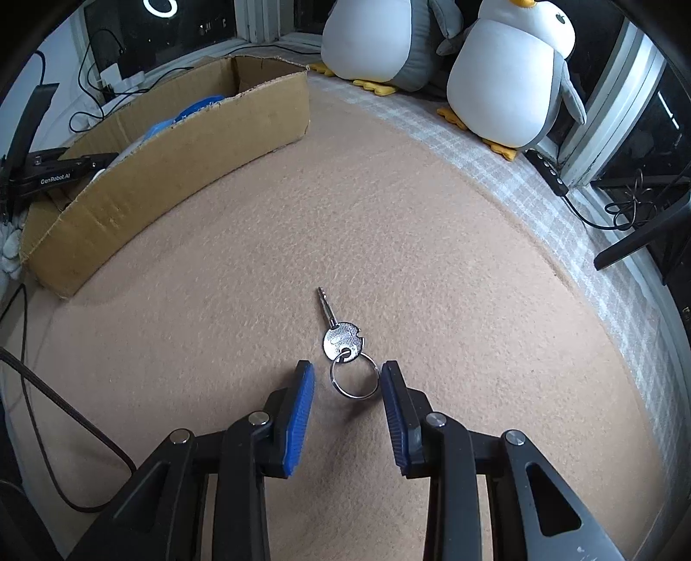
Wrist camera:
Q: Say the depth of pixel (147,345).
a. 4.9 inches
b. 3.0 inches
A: a
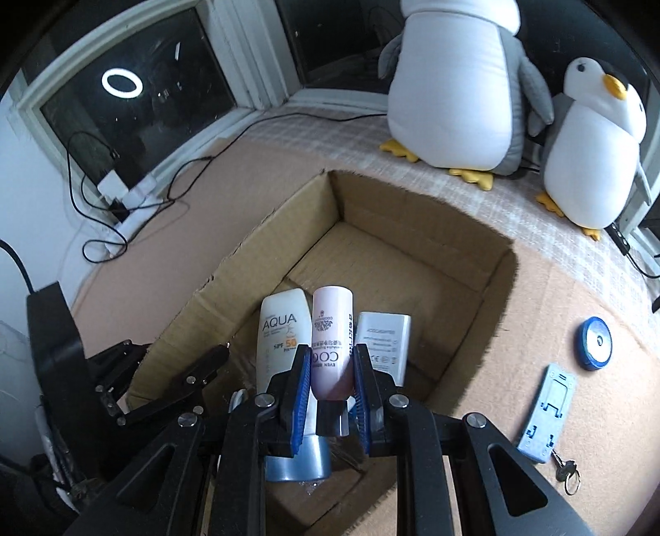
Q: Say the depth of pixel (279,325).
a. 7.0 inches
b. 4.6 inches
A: a
